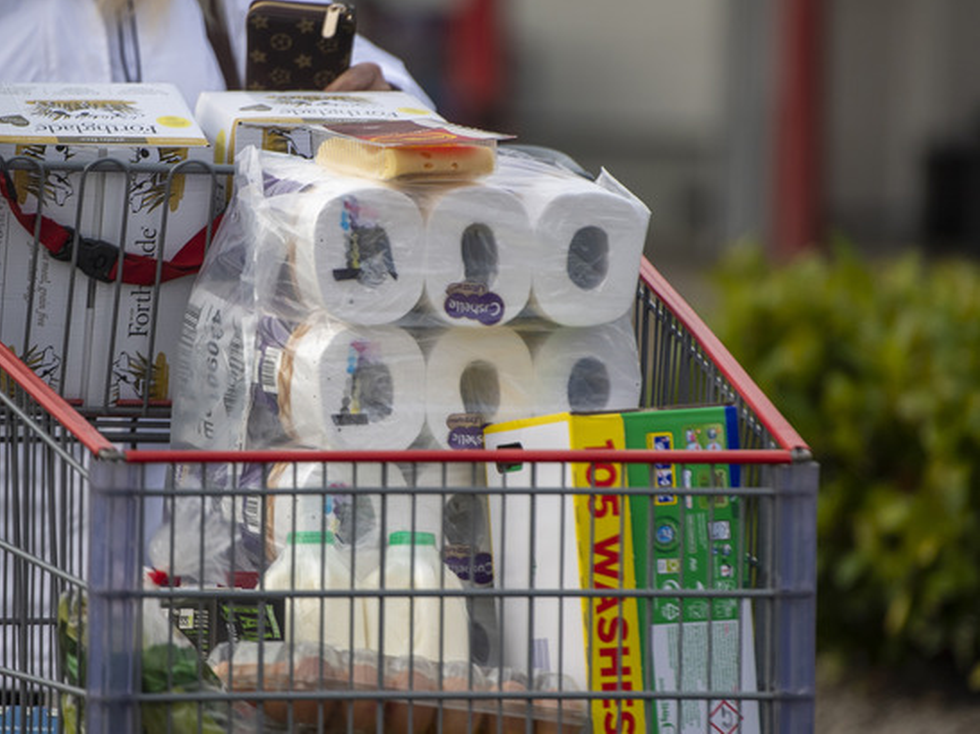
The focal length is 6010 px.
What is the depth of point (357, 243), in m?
5.283
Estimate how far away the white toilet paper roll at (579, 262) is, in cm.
532.2
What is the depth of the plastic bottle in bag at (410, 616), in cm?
523.6
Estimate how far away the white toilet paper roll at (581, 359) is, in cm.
535.8
